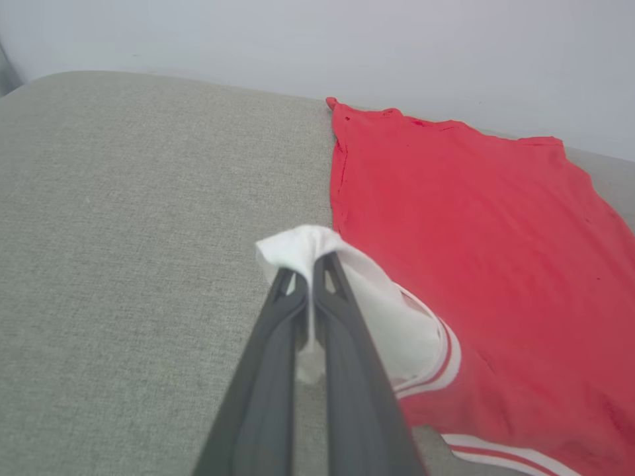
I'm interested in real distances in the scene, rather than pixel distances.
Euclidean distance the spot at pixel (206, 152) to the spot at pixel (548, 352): 33.9 centimeters
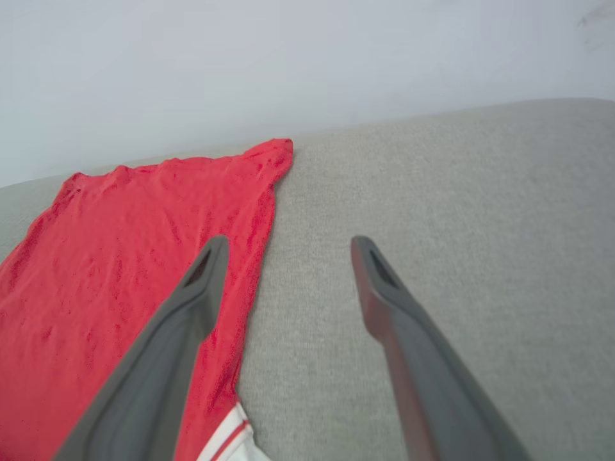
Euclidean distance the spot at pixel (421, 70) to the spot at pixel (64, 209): 56.5 centimeters
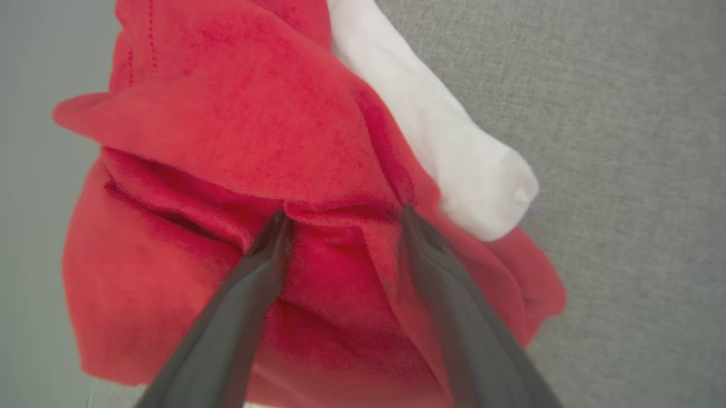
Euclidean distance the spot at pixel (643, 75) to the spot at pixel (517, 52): 5.9 centimeters
